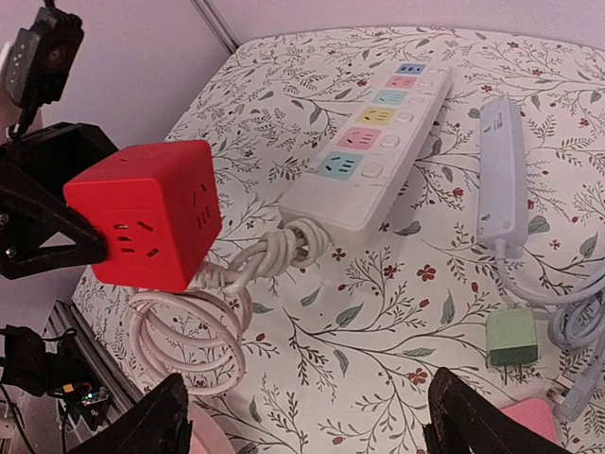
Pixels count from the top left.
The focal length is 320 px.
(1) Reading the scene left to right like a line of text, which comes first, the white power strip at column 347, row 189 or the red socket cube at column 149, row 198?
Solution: the red socket cube
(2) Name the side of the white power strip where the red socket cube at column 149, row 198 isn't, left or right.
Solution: right
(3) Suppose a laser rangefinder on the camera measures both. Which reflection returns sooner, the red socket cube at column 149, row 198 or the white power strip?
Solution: the red socket cube
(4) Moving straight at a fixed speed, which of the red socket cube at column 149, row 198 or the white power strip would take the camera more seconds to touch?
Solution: the white power strip
